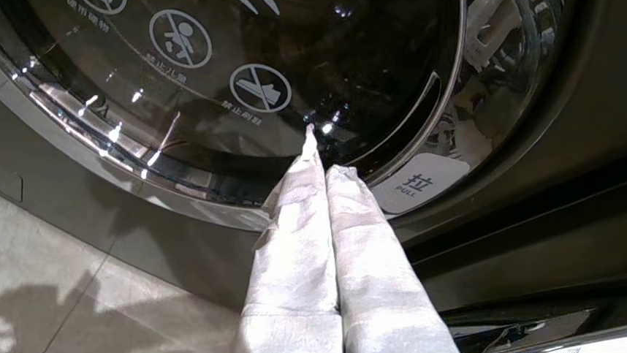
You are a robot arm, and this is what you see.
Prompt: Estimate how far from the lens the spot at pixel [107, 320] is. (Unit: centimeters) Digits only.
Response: 76.3

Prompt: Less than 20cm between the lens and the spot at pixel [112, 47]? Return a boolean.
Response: false

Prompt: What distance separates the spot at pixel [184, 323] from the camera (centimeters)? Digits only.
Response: 82.6

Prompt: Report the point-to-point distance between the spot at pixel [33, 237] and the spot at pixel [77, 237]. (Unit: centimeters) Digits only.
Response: 7.2

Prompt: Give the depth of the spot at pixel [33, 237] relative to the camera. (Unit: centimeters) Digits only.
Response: 75.6

